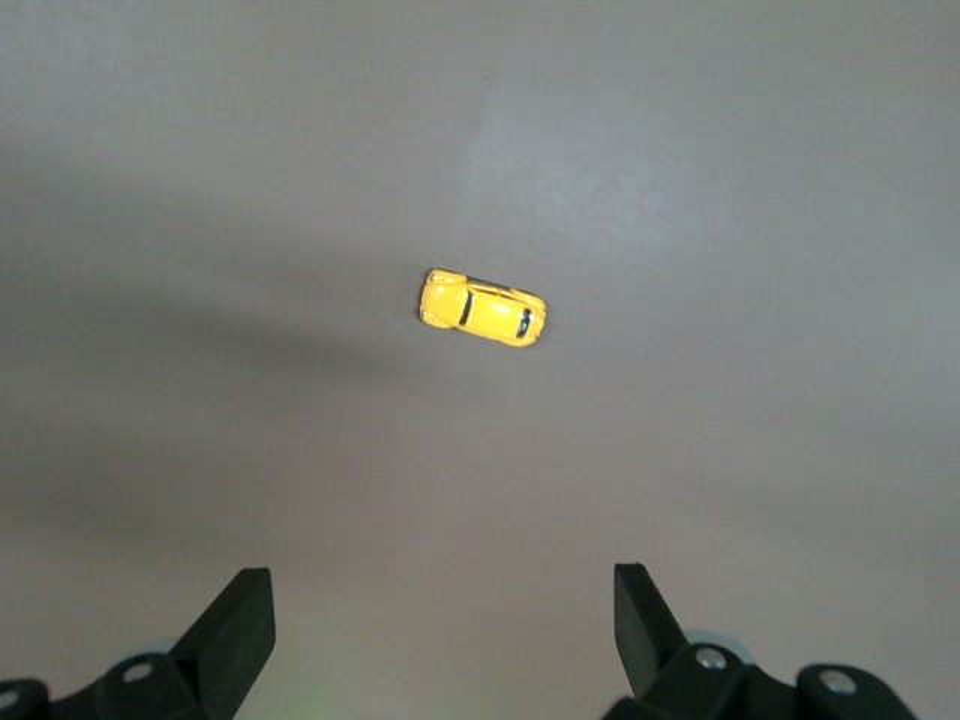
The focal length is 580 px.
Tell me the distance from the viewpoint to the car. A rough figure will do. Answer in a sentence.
The depth is 18 inches.
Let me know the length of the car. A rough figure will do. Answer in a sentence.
I make the car about 4 inches.
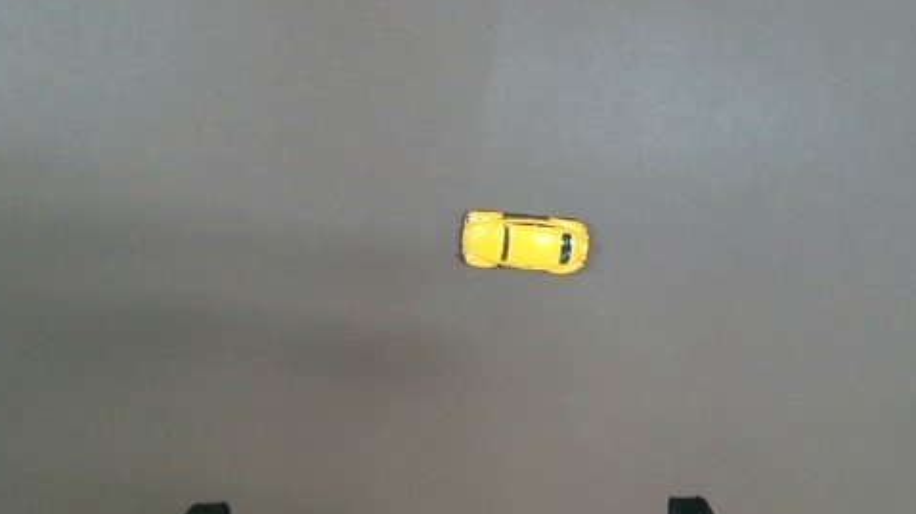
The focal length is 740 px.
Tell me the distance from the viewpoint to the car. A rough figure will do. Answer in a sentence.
The depth is 24 inches.
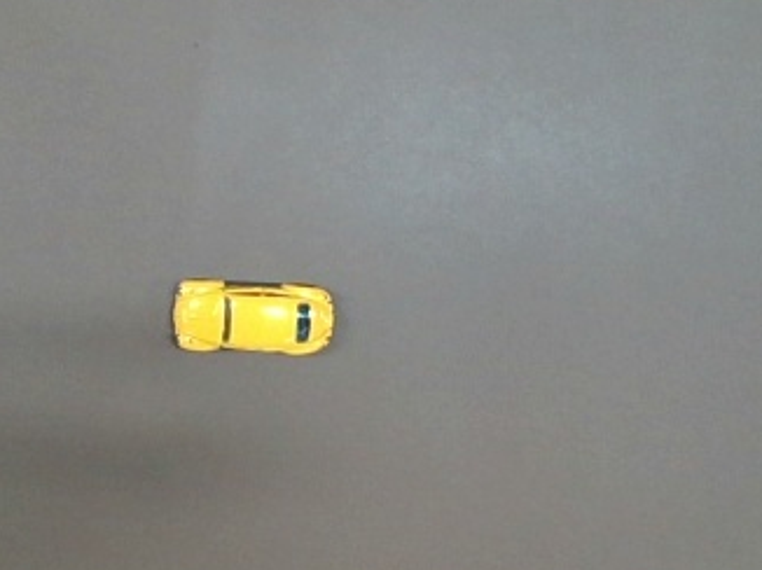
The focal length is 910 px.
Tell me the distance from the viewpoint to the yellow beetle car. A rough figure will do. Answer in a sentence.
The depth is 23 inches.
